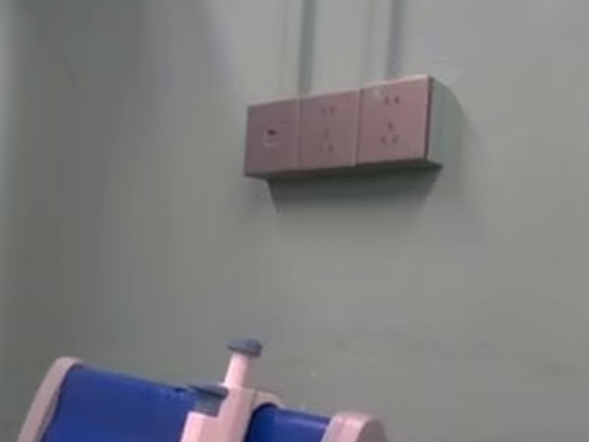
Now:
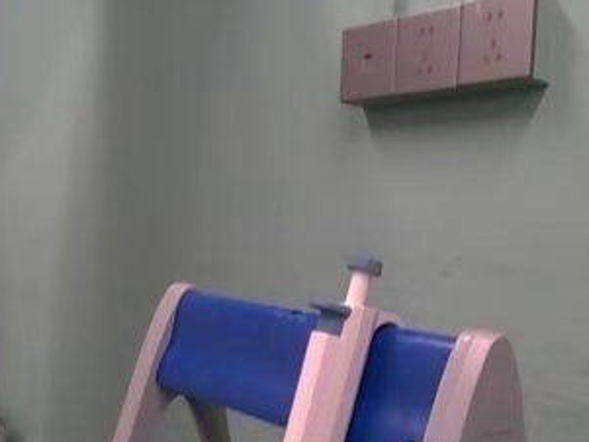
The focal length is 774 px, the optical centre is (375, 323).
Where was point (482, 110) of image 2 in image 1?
[380, 189]
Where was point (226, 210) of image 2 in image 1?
[128, 277]
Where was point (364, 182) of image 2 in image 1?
[267, 255]
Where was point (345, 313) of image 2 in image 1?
[222, 394]
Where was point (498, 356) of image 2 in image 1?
[368, 439]
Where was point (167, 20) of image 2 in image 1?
[75, 88]
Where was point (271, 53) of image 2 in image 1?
[178, 125]
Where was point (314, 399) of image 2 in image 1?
out of view
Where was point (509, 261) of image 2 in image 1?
[406, 334]
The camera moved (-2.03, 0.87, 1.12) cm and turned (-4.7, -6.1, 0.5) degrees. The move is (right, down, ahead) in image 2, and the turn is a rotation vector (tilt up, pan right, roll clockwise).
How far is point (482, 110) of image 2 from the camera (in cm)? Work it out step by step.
In image 1: (380, 189)
Lens distortion: small
Without the rotation = (380, 189) rotated by (4.7, 6.1, -0.5) degrees = (462, 121)
Disparity in x = 462 - 482 = -20 px
Pixels from centre = 462 - 375 = 87 px
Depth = (focal length * move right - pixels from centre * move ahead) / disparity = (774 * (-2.03) - 87 * 1.12) / (-20) = (-1571.22 - 97.44) / (-20) = -1668.66 / (-20) = 83.4 cm
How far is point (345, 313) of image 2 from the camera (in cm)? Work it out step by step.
In image 1: (222, 394)
Lens distortion: small
Without the rotation = (222, 394) rotated by (4.7, 6.1, -0.5) degrees = (307, 331)
Disparity in x = 307 - 345 = -38 px
Pixels from centre = 307 - 375 = -68 px
Depth = (focal length * move right - pixels from centre * move ahead) / disparity = (774 * (-2.03) - (-68) * 1.12) / (-38) = (-1571.22 - (-76.16)) / (-38) = -1495.06 / (-38) = 39.3 cm
